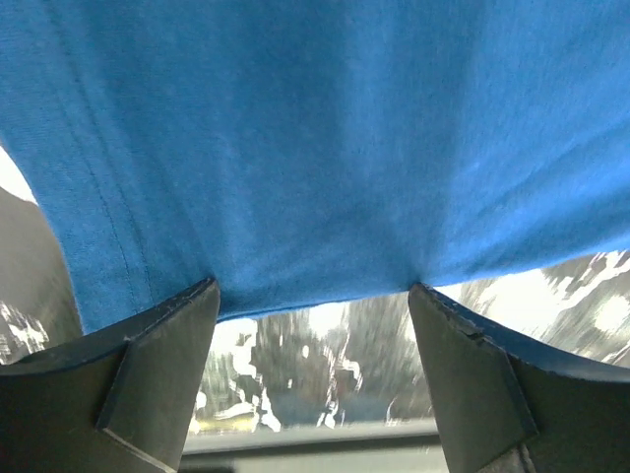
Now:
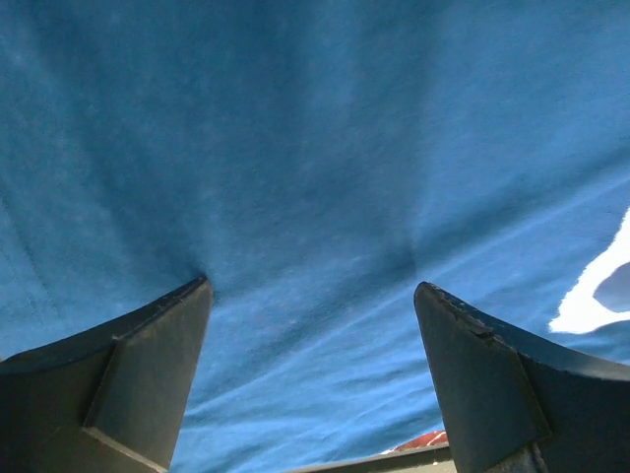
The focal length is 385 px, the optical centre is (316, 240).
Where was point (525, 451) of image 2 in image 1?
on the gripper
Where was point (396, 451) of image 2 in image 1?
hidden
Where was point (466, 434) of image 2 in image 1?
on the gripper
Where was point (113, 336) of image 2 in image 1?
on the gripper
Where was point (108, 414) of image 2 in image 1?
on the gripper
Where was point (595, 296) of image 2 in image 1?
out of view
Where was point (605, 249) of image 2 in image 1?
out of view
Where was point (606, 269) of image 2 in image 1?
out of view
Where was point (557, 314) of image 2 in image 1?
out of view
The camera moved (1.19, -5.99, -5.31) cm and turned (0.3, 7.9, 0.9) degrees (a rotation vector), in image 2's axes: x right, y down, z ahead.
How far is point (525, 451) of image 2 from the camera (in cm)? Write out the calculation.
In image 1: it moves with the camera, so can't triangulate
Depth: about 7.3 cm
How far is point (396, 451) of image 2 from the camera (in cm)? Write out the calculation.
In image 1: hidden, so can't triangulate
Depth: about 31.3 cm
